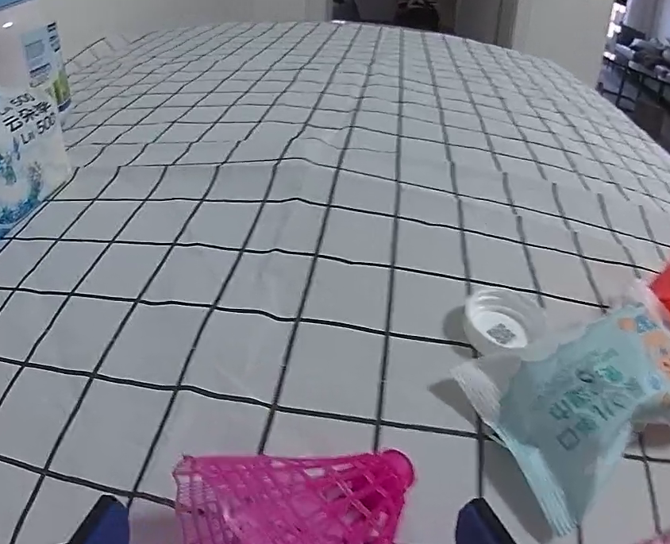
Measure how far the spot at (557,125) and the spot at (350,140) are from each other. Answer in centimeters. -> Close to 26.0 cm.
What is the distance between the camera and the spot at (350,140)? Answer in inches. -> Approximately 14.6 in.
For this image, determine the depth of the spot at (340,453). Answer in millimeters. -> About 159 mm from the camera.
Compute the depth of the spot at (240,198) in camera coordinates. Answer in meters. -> Depth: 0.289 m.
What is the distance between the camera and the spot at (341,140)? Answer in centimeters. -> Around 37.1 cm.
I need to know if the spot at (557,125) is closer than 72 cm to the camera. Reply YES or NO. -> YES
